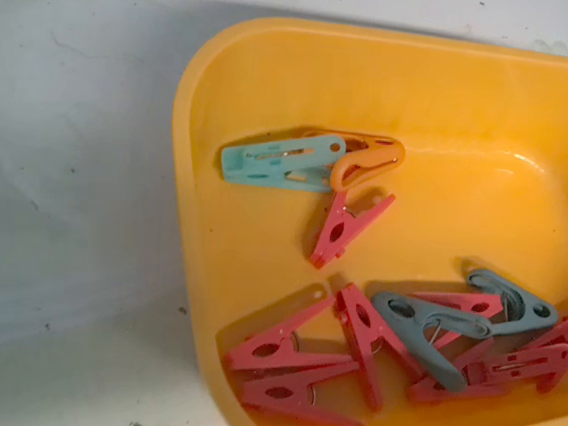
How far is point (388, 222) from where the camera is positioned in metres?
0.27

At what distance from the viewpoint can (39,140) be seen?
9.49 inches

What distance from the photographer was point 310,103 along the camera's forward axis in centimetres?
25.7

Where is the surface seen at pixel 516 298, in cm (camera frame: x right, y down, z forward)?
(12.6, 4.3, 26.0)

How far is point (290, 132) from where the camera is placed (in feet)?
0.87

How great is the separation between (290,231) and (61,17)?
13.4cm

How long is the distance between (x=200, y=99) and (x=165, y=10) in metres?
0.10

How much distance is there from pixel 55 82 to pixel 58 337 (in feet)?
0.34

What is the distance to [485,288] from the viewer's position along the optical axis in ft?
0.86

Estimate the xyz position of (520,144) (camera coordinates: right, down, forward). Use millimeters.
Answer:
(145, -39, 304)

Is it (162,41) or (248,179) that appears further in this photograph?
(162,41)

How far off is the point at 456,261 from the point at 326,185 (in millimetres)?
81

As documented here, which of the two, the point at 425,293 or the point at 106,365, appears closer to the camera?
the point at 106,365

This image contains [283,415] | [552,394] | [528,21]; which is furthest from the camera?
[528,21]

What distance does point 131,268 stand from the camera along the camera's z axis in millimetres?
230

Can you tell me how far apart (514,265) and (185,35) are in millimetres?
208

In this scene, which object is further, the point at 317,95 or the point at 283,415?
the point at 317,95

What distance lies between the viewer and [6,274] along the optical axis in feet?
0.72

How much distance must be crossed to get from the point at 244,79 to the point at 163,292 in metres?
0.09

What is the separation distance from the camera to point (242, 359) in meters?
0.21

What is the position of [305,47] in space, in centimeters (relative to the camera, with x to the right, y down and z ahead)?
(1.1, -6.3, 22.9)

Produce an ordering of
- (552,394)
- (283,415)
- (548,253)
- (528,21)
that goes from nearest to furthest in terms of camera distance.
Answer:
(283,415) → (552,394) → (548,253) → (528,21)

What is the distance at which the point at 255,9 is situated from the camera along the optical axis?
11.63 inches
